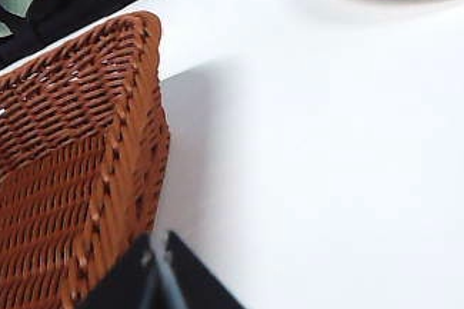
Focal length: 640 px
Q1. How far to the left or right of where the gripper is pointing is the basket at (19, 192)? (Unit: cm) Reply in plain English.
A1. For the basket at (19, 192): 8.7 cm to the left.

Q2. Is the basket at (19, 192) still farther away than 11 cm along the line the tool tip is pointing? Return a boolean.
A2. True

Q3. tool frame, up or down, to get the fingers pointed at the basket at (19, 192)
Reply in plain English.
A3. To aim directly at the basket at (19, 192), the end effector must shift, in its own frame, down.

